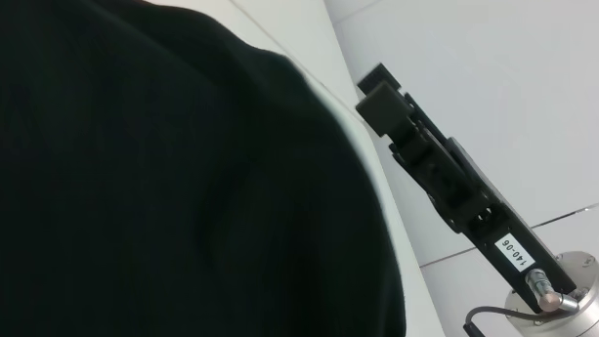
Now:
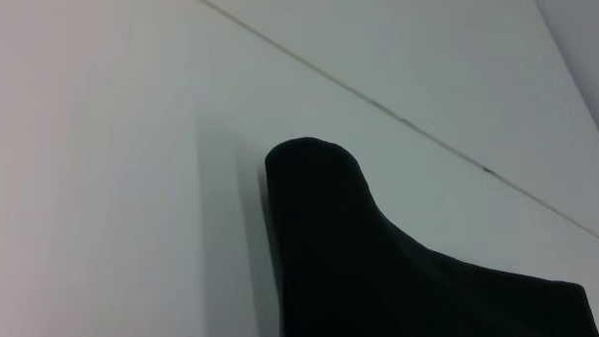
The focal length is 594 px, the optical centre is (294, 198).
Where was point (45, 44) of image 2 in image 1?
out of view
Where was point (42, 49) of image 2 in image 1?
out of view
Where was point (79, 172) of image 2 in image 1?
out of view
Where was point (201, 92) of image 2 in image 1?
out of view
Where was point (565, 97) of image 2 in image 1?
out of view
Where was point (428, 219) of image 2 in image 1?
out of view
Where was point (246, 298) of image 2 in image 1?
out of view
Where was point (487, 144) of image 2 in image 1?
out of view
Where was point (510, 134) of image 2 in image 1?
out of view
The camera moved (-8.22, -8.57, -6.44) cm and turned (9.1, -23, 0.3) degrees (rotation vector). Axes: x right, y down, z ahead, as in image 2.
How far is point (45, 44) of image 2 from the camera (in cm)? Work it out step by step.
Same point in image 1: out of view, so can't triangulate
Estimated depth ≈ 20.7 cm
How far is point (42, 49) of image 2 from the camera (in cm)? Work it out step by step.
Same point in image 1: out of view, so can't triangulate
Estimated depth ≈ 20.5 cm
